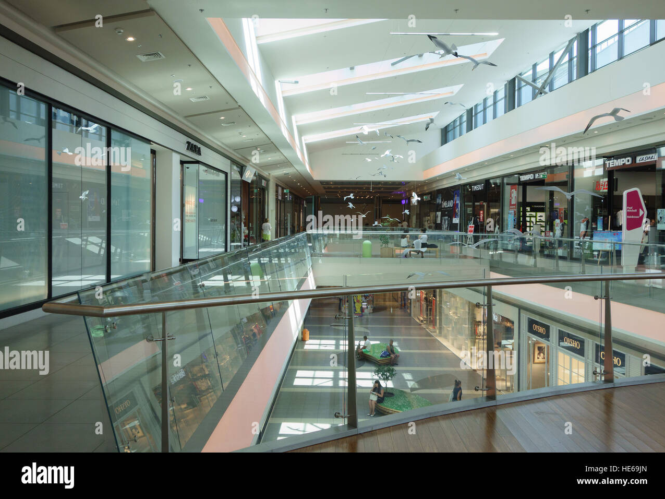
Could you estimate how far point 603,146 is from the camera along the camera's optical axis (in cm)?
1263

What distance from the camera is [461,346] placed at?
2.87 metres

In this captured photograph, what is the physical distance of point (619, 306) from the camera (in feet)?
12.8

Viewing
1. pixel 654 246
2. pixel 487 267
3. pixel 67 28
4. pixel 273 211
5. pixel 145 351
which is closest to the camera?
pixel 145 351

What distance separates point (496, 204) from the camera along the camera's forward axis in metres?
20.7

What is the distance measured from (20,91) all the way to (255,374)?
16.6 ft

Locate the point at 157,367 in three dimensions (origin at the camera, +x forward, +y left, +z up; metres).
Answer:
(2.11, 0.85, -0.57)

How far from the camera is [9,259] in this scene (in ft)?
17.7

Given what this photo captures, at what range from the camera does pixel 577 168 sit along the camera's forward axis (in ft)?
47.0

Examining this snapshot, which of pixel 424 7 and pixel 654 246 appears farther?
pixel 654 246

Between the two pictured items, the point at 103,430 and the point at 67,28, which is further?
the point at 67,28

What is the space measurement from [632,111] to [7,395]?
12.6 m

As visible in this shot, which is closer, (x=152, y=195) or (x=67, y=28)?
(x=67, y=28)

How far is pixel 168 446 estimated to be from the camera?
2007 mm

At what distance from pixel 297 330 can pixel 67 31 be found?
5311 millimetres

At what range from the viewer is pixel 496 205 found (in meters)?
20.7

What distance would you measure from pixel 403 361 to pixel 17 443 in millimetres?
2425

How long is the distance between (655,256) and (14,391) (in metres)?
9.51

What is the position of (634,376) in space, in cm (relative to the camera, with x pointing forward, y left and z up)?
(324, -227, -95)

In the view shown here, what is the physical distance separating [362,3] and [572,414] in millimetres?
5310

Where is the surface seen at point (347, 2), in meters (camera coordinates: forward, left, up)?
(5.61, -0.20, 3.19)

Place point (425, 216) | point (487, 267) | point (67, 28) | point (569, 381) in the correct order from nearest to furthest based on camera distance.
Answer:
point (569, 381) → point (67, 28) → point (487, 267) → point (425, 216)

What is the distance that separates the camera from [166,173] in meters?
10.5
